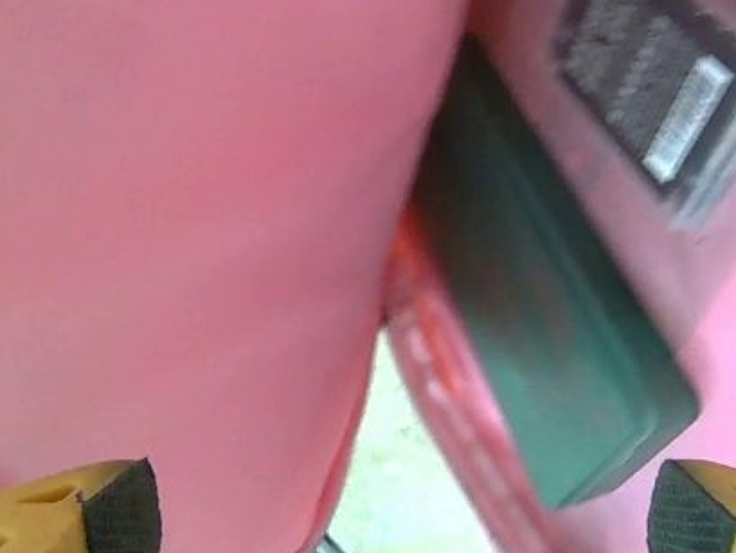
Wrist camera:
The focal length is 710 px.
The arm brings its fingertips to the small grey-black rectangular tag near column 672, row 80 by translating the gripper 7.1 cm right, 2.5 cm up and 12.1 cm forward.
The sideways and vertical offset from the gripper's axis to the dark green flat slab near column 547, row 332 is 4.9 cm right and 6.5 cm down.
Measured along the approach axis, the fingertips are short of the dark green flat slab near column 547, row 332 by 13.4 cm.
